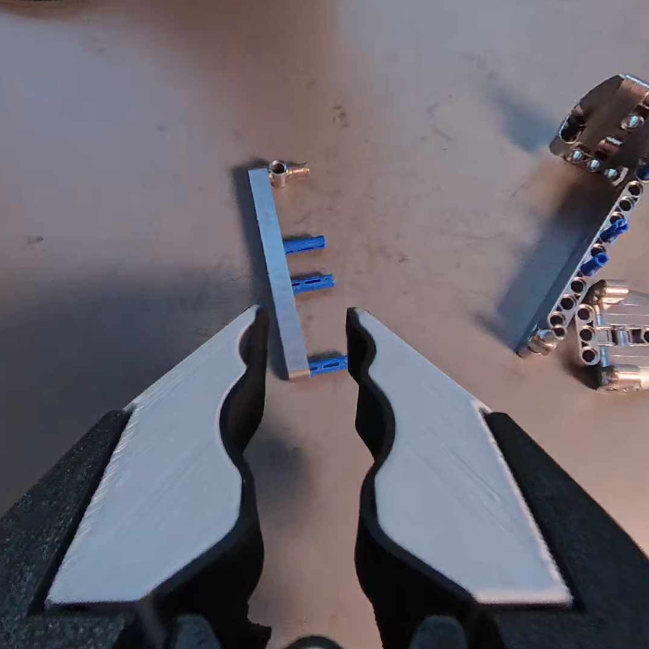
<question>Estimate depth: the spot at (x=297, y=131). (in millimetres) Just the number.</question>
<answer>211</answer>
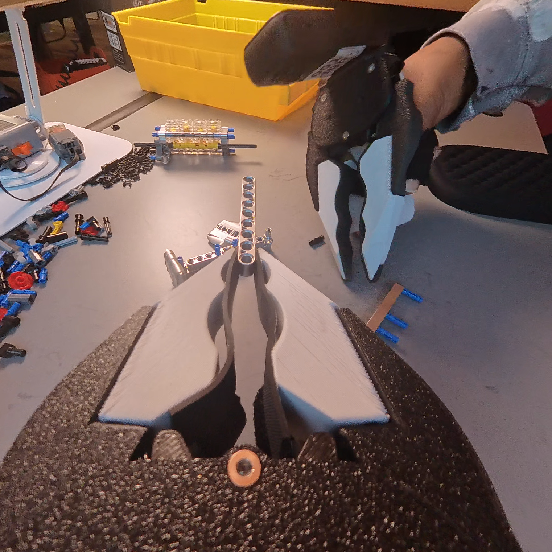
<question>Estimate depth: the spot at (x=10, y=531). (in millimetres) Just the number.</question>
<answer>42</answer>
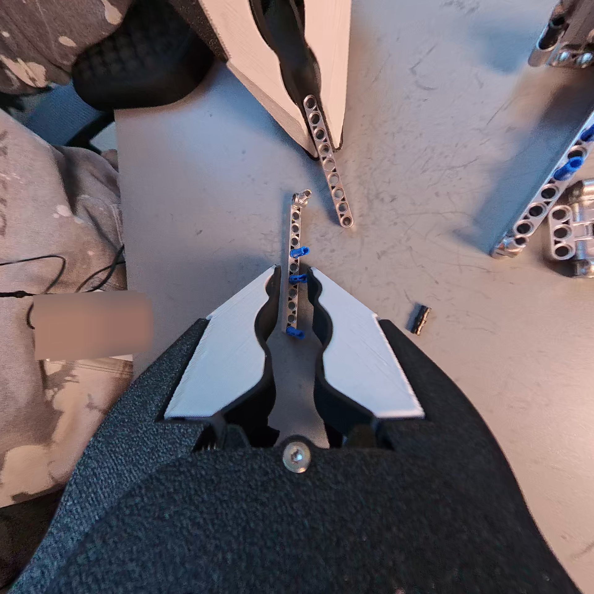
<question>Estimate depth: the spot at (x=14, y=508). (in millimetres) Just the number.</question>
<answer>1101</answer>
